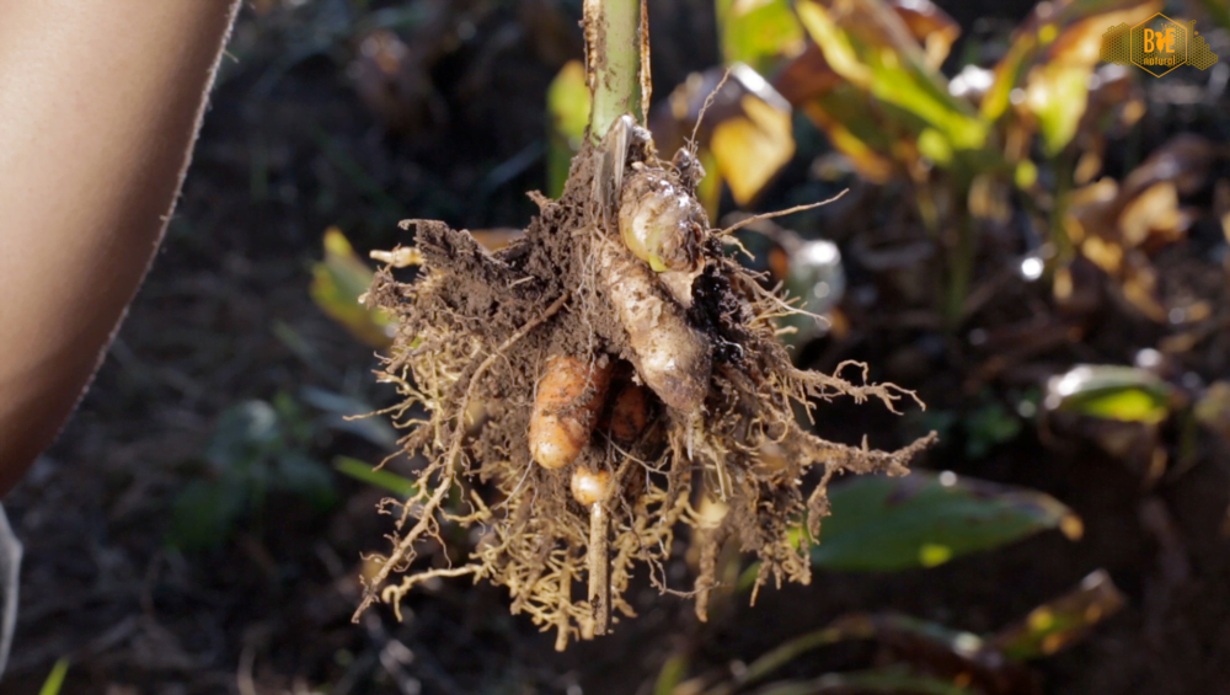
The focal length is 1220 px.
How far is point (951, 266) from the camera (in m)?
1.048
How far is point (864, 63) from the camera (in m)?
0.922
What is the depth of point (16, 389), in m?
0.499
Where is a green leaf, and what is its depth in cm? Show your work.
Pixel: (928, 520)
Opposite edges: (822, 530), (1068, 508)
Size in pixels = sqrt((1068 - 822)^2 + (530 - 508)^2) = 247 px
Actual size ≈ 15.0 cm
Distance = focal length * actual size / size in pixels = 1220 * 15.0 / 247 = 74.1 cm
